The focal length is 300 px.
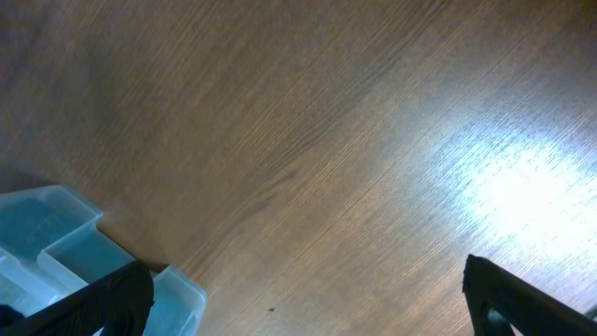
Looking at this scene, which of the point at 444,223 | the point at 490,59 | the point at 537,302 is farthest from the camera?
the point at 444,223

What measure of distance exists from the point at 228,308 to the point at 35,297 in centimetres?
19.9

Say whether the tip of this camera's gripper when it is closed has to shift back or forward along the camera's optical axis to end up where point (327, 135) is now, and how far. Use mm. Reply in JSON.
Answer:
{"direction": "forward", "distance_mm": 243}

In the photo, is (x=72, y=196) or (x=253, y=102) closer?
(x=253, y=102)

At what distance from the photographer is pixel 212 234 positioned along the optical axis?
36.8cm

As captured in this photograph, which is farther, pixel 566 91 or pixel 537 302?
pixel 566 91

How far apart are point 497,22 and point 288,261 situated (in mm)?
346

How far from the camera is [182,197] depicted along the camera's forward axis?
0.36 m

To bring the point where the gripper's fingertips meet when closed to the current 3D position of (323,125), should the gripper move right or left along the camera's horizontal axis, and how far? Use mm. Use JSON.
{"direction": "right", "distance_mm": 31}

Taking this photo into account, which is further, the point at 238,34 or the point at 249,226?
the point at 249,226

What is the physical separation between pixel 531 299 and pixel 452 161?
297 mm

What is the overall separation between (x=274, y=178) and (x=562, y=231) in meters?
0.34

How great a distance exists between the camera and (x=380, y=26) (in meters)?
0.31

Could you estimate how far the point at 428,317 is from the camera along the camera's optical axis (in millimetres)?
376

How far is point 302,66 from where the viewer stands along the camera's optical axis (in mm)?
324

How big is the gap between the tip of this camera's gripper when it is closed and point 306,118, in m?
0.26

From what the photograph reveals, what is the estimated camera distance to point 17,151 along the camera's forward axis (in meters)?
0.36

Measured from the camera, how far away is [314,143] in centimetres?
34.0

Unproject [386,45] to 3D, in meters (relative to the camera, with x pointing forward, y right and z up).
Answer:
(0.316, 0.095, 0.127)

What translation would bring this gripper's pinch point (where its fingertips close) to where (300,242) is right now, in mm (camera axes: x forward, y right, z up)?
(269, 6, -56)

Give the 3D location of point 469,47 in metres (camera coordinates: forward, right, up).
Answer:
(0.313, 0.181, 0.125)

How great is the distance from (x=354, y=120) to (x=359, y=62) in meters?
0.06

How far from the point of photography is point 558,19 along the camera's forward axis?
304mm

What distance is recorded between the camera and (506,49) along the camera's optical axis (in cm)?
31.1

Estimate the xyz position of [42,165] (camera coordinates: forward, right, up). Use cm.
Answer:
(36.1, -30.5, 0.1)

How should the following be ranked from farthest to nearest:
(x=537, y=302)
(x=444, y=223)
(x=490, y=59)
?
(x=444, y=223) > (x=490, y=59) > (x=537, y=302)
